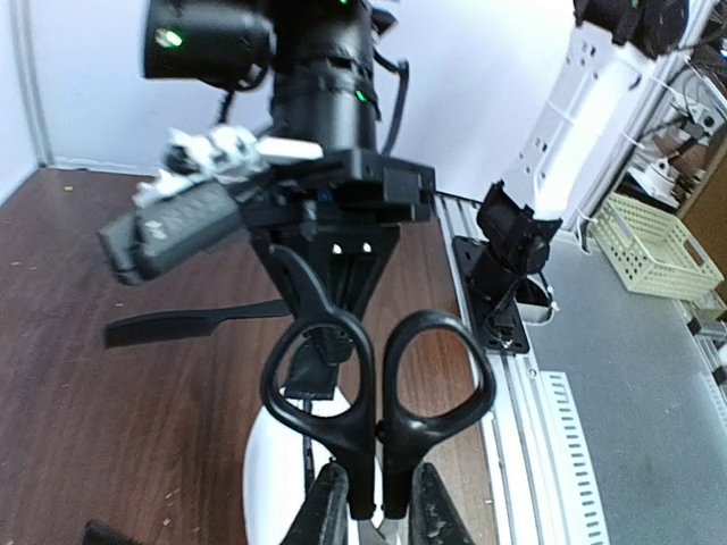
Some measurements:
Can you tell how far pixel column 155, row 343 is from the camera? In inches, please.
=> Somewhere near 13.0 in.
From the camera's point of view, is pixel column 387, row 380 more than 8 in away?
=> no
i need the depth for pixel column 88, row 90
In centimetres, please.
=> Pixel column 88, row 90 sits about 45.0 cm away.
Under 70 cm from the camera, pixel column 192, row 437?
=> yes
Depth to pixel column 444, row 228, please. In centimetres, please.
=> Roughly 56.9 cm.
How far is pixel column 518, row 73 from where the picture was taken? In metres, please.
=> The camera is 0.489 m from pixel column 518, row 73.
